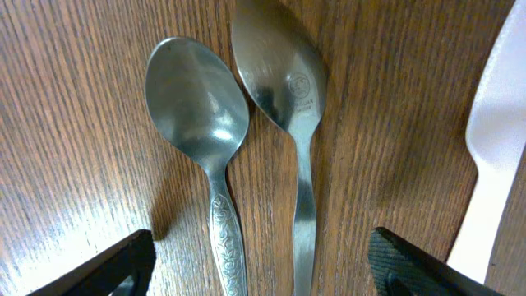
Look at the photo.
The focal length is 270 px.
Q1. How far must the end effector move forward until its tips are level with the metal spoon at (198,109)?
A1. 1.3 centimeters

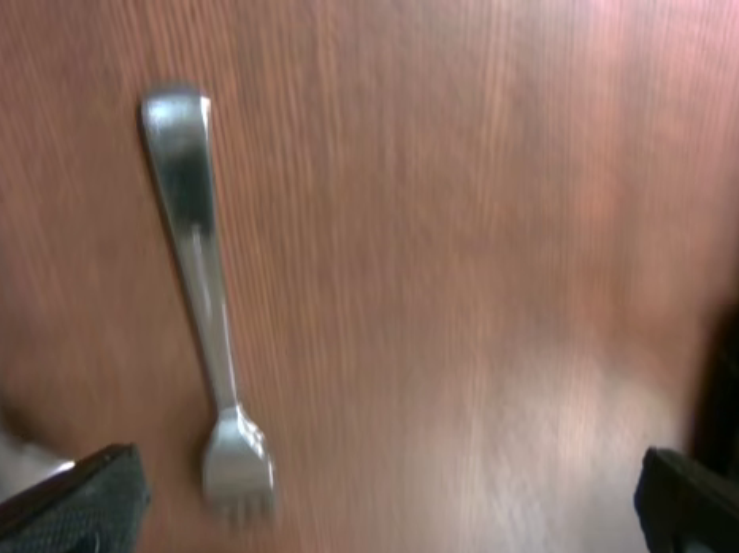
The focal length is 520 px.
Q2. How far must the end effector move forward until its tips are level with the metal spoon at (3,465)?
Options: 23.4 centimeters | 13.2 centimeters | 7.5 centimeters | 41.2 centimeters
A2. 7.5 centimeters

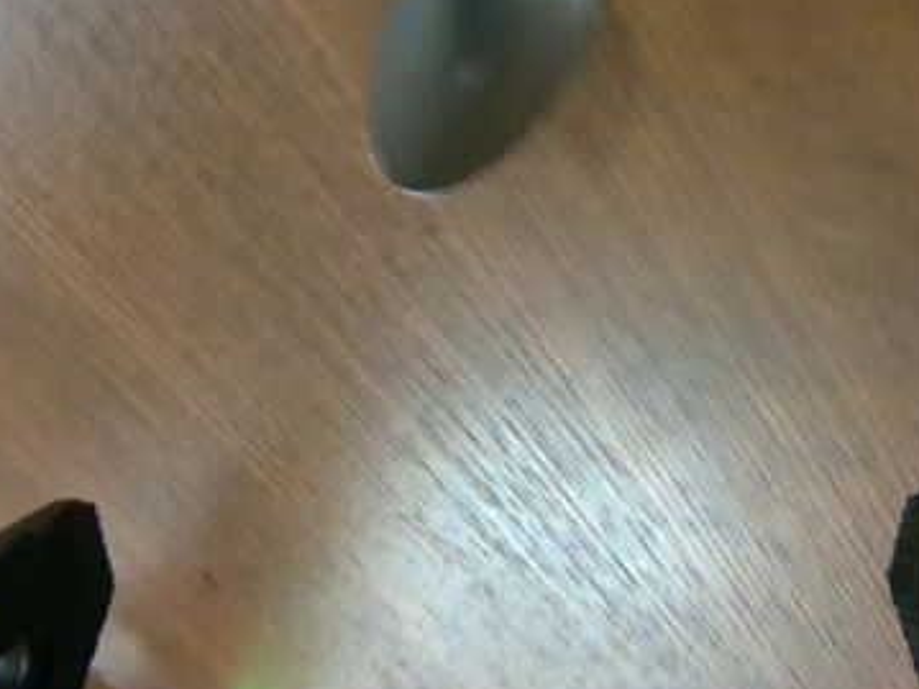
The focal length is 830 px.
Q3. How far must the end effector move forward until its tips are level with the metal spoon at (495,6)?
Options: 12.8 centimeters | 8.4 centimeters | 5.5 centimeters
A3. 5.5 centimeters

